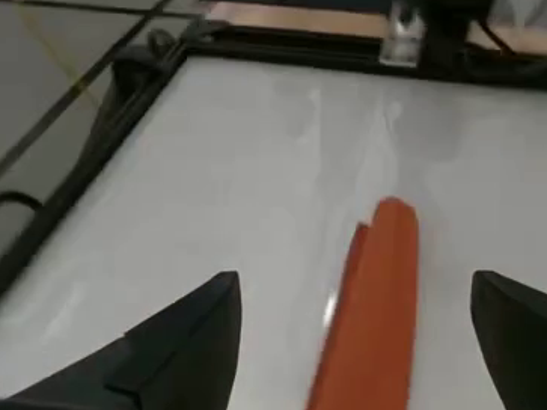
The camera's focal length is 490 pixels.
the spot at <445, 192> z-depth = 478 millimeters.
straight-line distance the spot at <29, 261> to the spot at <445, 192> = 410 millimeters.
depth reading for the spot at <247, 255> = 456 millimeters.
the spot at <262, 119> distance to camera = 588 millimeters.
